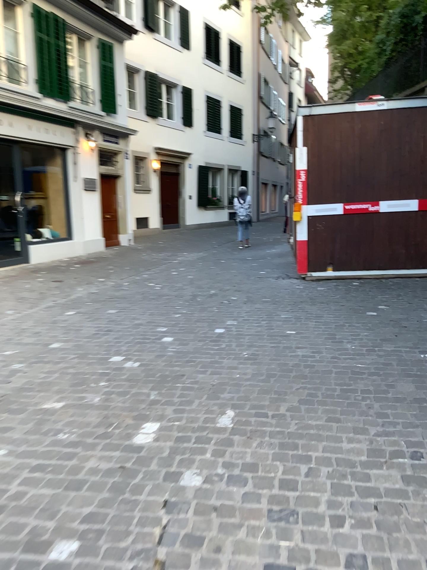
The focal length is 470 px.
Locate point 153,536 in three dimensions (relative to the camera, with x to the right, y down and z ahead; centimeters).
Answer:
(-21, 92, 169)

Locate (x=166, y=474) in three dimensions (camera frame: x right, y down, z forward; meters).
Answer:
(-0.20, 0.85, 2.07)

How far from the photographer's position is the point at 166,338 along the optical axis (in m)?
4.30

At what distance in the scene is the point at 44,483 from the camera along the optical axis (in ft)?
6.68

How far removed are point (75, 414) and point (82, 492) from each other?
0.83 metres

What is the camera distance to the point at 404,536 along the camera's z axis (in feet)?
5.43

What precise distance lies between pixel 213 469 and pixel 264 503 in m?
0.32

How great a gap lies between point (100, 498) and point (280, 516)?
720 mm

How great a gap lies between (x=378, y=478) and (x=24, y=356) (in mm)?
2962

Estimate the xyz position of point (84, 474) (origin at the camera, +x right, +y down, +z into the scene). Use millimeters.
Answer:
(-564, 861, 2092)

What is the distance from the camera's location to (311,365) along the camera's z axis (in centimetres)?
341

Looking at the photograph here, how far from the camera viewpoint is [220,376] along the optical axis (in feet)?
10.8

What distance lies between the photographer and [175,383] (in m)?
3.19

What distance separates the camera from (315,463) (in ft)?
6.95

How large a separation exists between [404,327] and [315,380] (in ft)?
5.09

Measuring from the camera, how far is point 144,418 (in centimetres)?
264

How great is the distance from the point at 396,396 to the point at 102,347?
2405mm

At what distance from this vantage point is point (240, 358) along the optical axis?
3648mm
